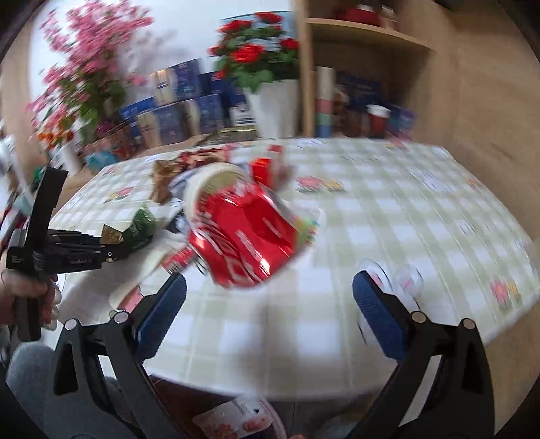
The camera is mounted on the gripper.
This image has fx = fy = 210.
<question>How far would I have to move to get from the surface at (304, 366) to the surface at (131, 268) in a straight line? Use m. No need to be exact.</question>
<answer>0.23</answer>
<question>From where this photo was taken, how far away is the surface at (304, 366)? Use m. No need to be exact.</question>
<answer>0.13</answer>
<question>distance from camera to the surface at (267, 280)? Use m. No need to be exact.</question>
<answer>0.20</answer>
<question>I need to know: is the surface at (131, 268) nearer the camera than the surface at (259, 337) is?</question>
<answer>no</answer>
